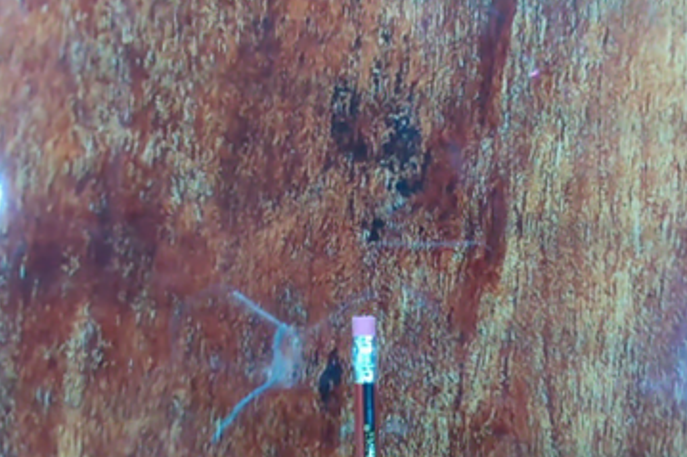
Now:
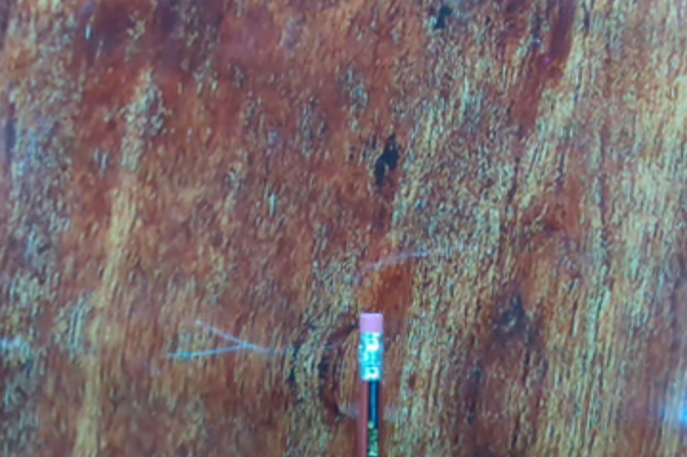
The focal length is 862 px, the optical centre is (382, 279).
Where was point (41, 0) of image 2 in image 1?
out of view
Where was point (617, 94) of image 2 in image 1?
[556, 294]
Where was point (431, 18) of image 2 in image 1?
[364, 232]
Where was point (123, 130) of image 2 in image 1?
[64, 367]
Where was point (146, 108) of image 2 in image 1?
[86, 342]
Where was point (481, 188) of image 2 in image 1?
[427, 397]
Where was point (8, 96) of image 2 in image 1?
out of view
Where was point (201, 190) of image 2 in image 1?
[147, 420]
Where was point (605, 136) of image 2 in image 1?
[548, 337]
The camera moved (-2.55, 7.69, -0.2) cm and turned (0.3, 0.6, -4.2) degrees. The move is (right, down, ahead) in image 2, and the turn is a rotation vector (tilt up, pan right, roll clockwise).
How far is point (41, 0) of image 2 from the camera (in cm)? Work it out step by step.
Same point in image 1: out of view, so can't triangulate
Depth by eye ≈ 30.5 cm
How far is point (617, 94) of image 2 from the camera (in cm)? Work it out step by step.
Same point in image 1: (556, 294)
Lens distortion: small
Corrected for the turn = (556, 294) rotated by (-0.3, -0.6, 4.2) degrees = (545, 311)
Disparity in y = 311 − 94 = 217 px
Pixels from centre = 311 − 279 = 32 px
Depth = (focal length × move down − pixels from centre × move ahead) ÷ disparity = (862 × 7.69 − 32 × (-0.2)) ÷ 217 = (6628.78 − (-6.4)) ÷ 217 = 6635.18 ÷ 217 = 30.6 cm
